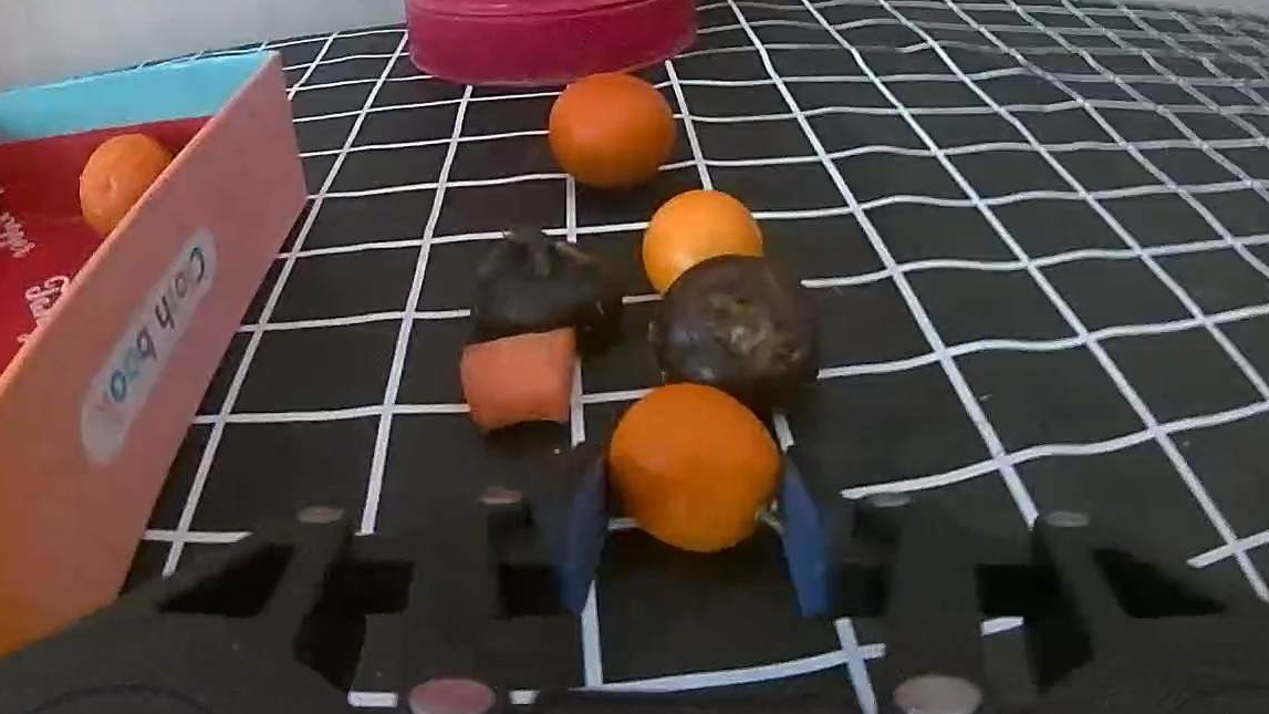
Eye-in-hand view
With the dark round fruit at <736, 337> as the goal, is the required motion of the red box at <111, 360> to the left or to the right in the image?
right
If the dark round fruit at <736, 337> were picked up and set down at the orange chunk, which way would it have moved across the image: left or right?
left
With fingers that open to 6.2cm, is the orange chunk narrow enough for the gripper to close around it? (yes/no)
yes
